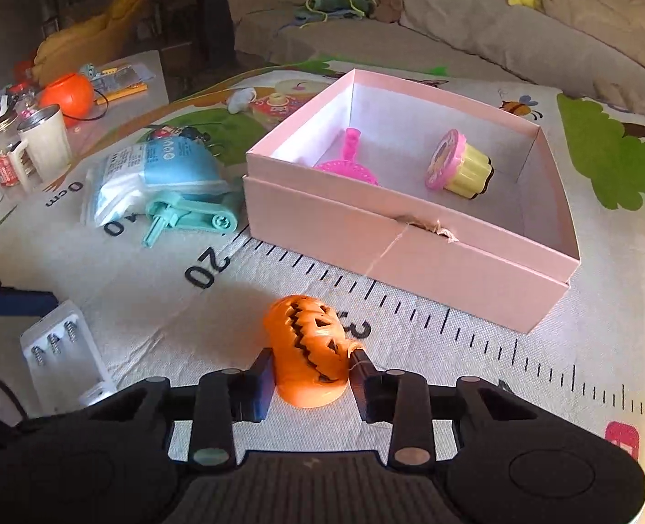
Query: Distance from point (490, 398) to point (581, 425) in metres?
Result: 0.153
Query: Can you measure point (248, 68) to point (568, 323) in metres?
Result: 1.723
Query: whats closer to the camera point (248, 68) or point (329, 30)
Result: point (329, 30)
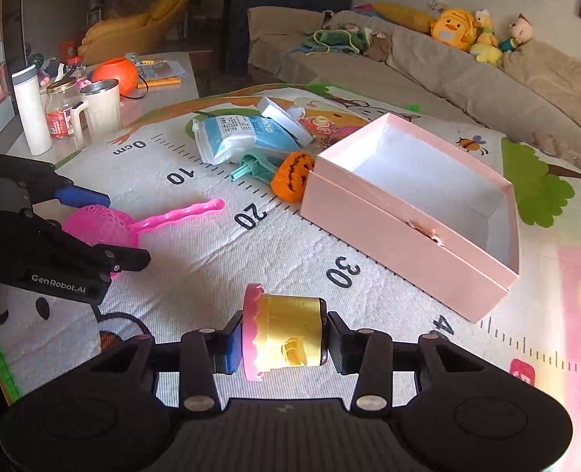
Query: Distance from point (289, 325) to point (155, 68) in metres?
Result: 1.256
Query: Can you measure point (325, 20) to point (397, 128) in metres?
Result: 2.075
Query: whats closer to the camera point (155, 68) or point (344, 34)
Result: point (155, 68)
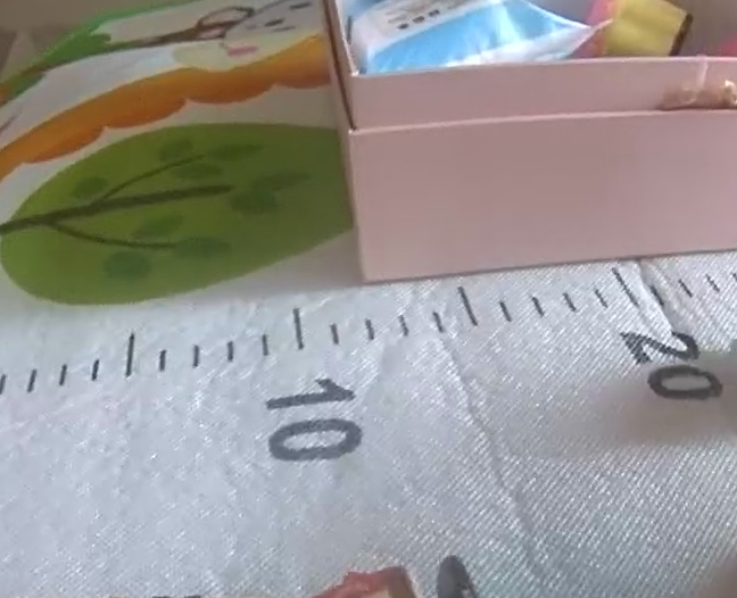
Query: Distance from point (99, 362) to point (660, 329) in metres?
Result: 0.167
Query: Can you measure point (148, 325) to point (551, 134) in metres?
Result: 0.135
Query: whats closer to the camera point (99, 362) or point (408, 532)
Result: point (408, 532)
